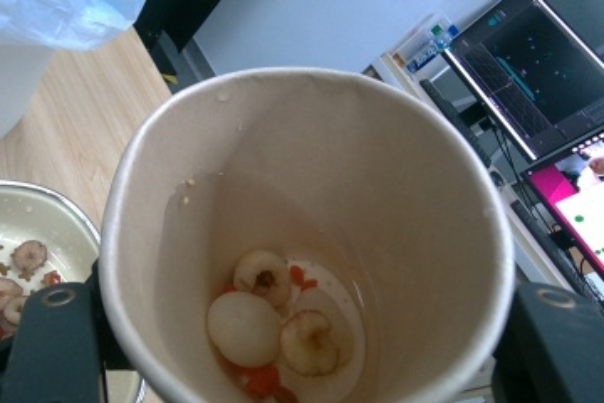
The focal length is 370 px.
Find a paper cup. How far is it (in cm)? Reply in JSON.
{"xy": [307, 168], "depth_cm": 12.0}
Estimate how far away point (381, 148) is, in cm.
9.7
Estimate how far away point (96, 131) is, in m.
0.415
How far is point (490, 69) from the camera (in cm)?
147.2
